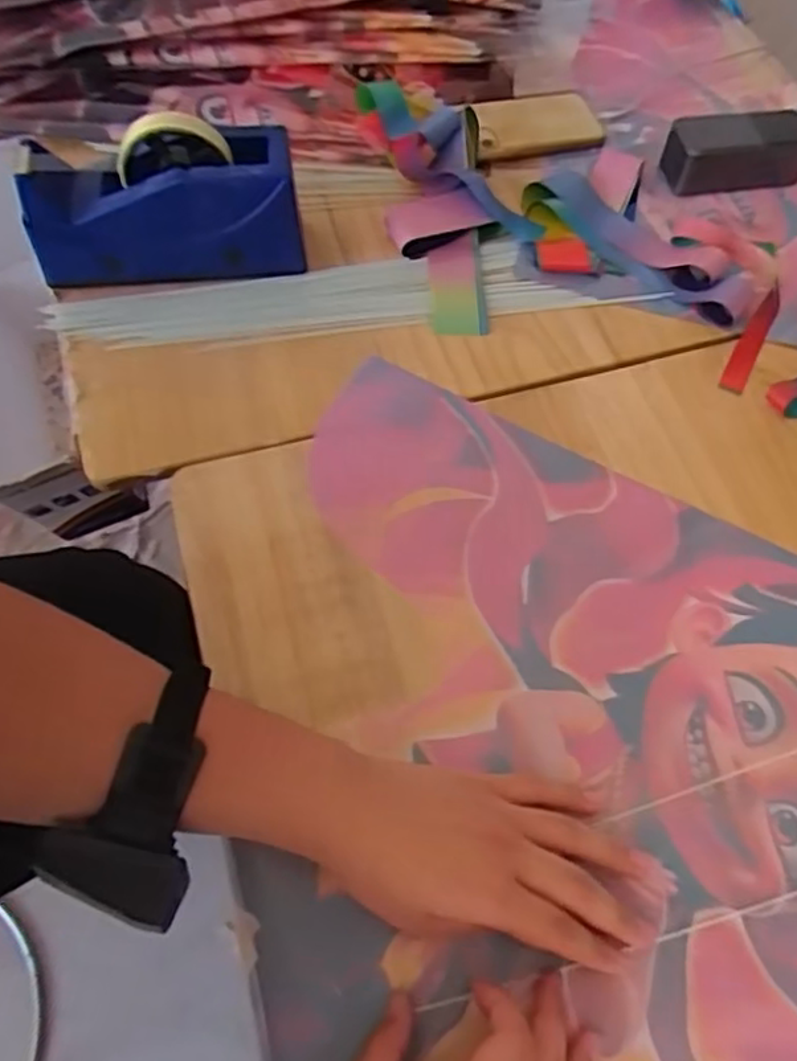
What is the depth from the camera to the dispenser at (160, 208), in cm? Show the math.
Edge pixels: (20, 214), (297, 199)
Real span across the view ≈ 21.9 cm
Apparent span = √((297 − 20)² + (214 − 199)²) = 277 px
Focal length ≈ 800 px
Depth = focal length × real span ÷ apparent span = 800 × 21.9 ÷ 277 = 63.2 cm
